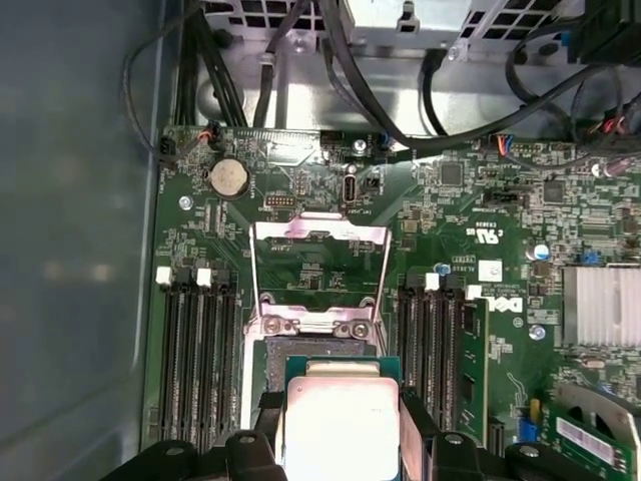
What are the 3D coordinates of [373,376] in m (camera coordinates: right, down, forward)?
(0.021, 0.051, 0.152)

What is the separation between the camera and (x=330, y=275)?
217 millimetres

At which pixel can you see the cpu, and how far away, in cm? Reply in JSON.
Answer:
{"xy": [342, 421], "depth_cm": 14.6}

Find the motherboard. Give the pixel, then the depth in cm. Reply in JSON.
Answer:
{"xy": [452, 200], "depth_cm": 22.1}

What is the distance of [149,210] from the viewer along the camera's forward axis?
21.4cm

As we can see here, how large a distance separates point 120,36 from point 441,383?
229 millimetres

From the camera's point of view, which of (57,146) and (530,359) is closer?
(57,146)

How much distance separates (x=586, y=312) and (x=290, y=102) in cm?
20.0

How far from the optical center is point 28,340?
0.415 feet

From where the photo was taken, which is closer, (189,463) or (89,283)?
(189,463)

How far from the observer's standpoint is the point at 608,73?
0.226 meters

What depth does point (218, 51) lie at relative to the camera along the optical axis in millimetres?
234

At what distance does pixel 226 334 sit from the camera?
0.211 metres

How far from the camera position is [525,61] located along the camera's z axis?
0.797 feet

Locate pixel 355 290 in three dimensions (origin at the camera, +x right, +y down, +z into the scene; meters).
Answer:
(0.020, 0.025, 0.216)

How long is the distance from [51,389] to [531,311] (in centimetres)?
22.6

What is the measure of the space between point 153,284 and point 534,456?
0.606 feet

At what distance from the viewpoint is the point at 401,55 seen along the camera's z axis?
9.51 inches

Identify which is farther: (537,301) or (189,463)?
(537,301)
